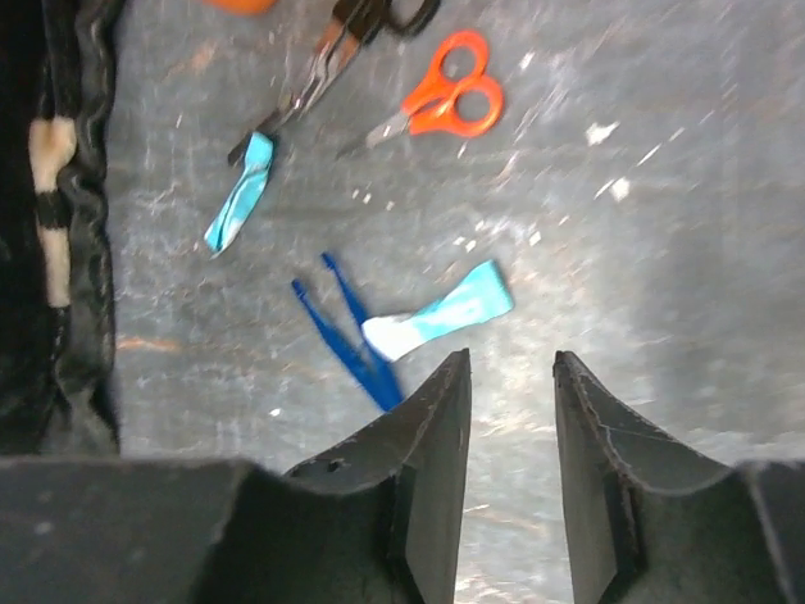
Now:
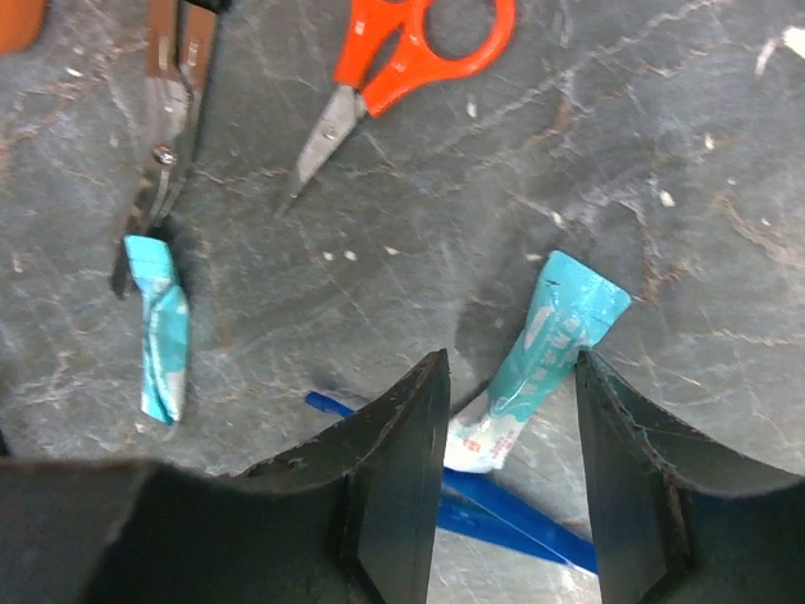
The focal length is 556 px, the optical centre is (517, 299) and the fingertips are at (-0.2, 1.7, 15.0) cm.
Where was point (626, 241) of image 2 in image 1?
[507, 252]
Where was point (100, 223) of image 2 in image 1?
[240, 119]
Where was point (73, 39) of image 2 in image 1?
[280, 23]
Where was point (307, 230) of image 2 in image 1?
[351, 174]
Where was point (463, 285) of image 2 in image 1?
[418, 239]
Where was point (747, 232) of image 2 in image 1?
[566, 272]
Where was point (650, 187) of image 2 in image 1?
[529, 229]
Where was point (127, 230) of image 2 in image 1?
[256, 129]
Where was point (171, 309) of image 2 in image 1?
[255, 184]
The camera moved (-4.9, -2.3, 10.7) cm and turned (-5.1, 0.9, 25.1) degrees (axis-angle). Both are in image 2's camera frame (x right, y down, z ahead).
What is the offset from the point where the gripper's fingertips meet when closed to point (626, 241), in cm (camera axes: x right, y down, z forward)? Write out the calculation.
Match in image 1: (507, 252)
Lens distortion: small
Corrected for the turn = (507, 252) rotated by (5.1, -0.9, -25.1) degrees = (468, 214)
Parallax in x = 468 − 626 = -158 px
Pixels from centre = 468 − 517 = -49 px
Depth = (focal length × move right − pixels from centre × move ahead) / parallax = (556 × (-4.9) − (-49) × 10.7) / (-158) = (-2724.4 − (-524.3)) / (-158) = -2200.1 / (-158) = 13.9 cm
Right of the camera = (x − centre x) × depth / focal length = (626 − 517) × 13.9 / 556 = 2.7 cm
Down from the camera = (y − centre y) × depth / focal length = (241 − 299) × 13.9 / 556 = -1.5 cm
From the fingertips = (right, down, depth) − fingertips = (2.7, -1.5, 13.9) − (-0.2, 1.7, 15.0) = (2.9, -3.2, -1.1) cm
Is that point where the fingertips would close? no
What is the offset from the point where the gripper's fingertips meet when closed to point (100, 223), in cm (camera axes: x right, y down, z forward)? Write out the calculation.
Match in image 1: (240, 119)
Lens distortion: small
Corrected for the turn = (240, 119) rotated by (5.1, -0.9, -25.1) degrees = (160, 205)
Parallax in x = 160 − 100 = 60 px
Pixels from centre = 160 − 517 = -357 px
Depth = (focal length × move right − pixels from centre × move ahead) / parallax = (556 × (-4.9) − (-357) × 10.7) / 60 = (-2724.4 − (-3819.9)) / 60 = 1095.5 / 60 = 18.3 cm
Right of the camera ≈ -13.9 cm
Down from the camera ≈ -2.5 cm
From the fingertips = (right, down, depth) − fingertips = (-13.9, -2.5, 18.3) − (-0.2, 1.7, 15.0) = (-13.7, -4.2, 3.3) cm
Is that point where the fingertips would close? no
